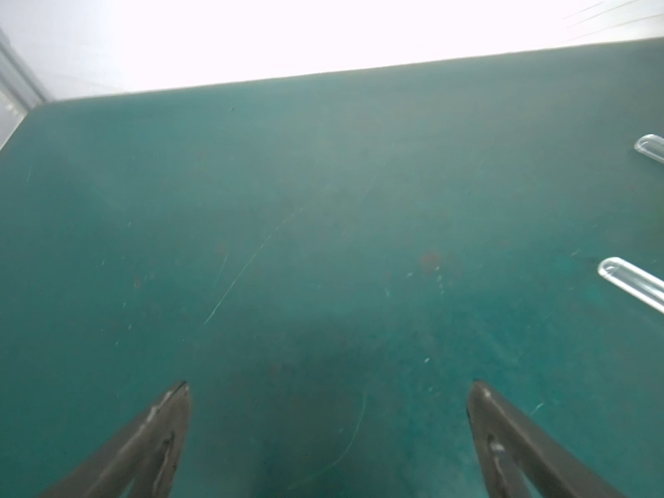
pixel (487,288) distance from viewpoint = 199 mm
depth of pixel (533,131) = 296 mm
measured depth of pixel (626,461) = 146 mm
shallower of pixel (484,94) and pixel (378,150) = pixel (378,150)
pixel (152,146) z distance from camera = 302 mm
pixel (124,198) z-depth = 259 mm
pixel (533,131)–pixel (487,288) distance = 202 mm
